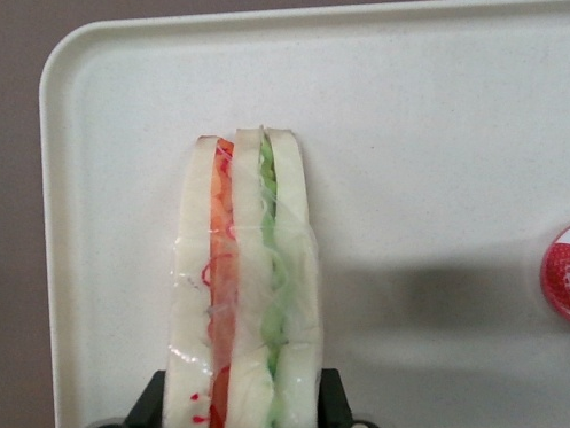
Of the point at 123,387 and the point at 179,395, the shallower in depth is the point at 179,395.
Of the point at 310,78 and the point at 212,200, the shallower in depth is the point at 212,200.
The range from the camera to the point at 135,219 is 21.8 cm.
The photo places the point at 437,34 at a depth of 20.0 cm.
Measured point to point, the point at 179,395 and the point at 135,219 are 12.0 cm apart.
